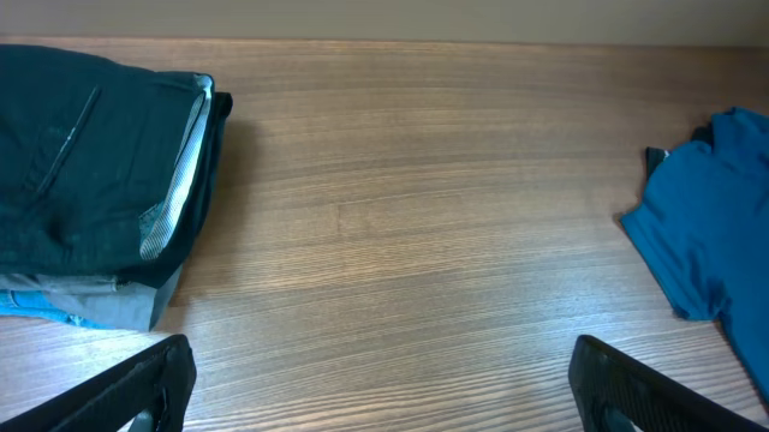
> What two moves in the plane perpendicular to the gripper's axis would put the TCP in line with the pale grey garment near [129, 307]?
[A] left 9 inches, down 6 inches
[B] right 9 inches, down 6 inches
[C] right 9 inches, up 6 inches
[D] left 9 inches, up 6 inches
[A] left 9 inches, down 6 inches
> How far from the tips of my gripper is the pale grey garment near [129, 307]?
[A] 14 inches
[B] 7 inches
[A] 14 inches
